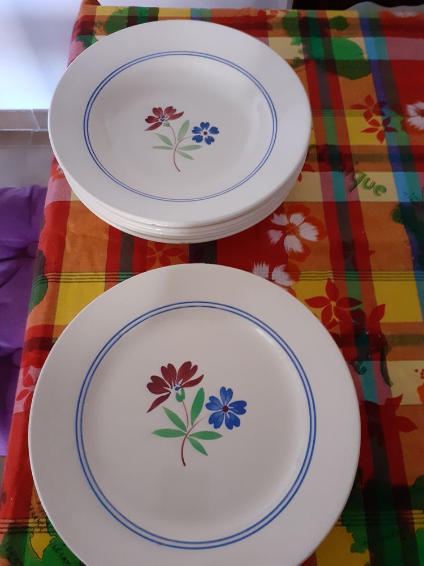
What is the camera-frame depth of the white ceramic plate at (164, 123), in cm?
41.4
